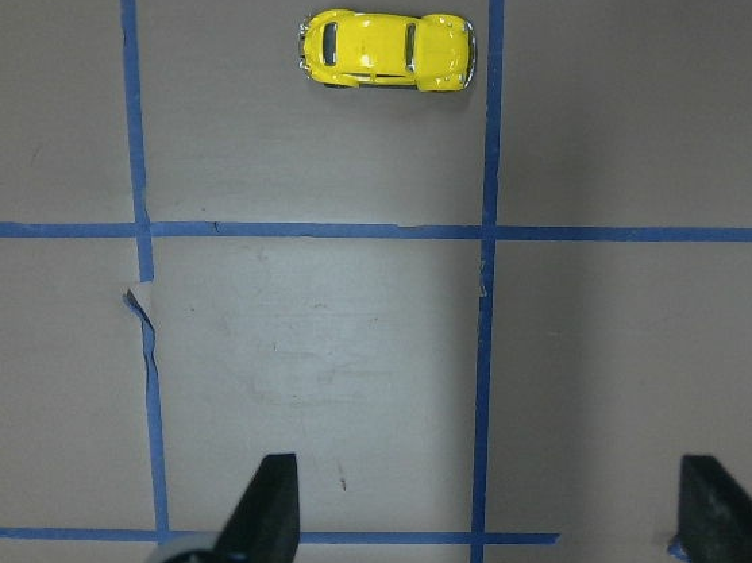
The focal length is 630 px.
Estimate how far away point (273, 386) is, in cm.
45.9
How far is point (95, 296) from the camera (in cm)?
44.5
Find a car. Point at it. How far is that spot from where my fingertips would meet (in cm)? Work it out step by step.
Where the fingertips would meet: pixel (484, 470), depth ≈ 16.0 cm
Car: pixel (348, 47), depth ≈ 38.3 cm
Ahead = object depth − fingertip depth = 38.3 − 16.0 = 22.3 cm
Right of the fingertips ≈ -6.6 cm
Down from the fingertips ≈ -17.9 cm
Straight-line distance = √(ahead² + right² + down²) = √(22.3² + (-6.6)² + (-17.9)²) = 29.3 cm
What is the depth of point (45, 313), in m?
0.446
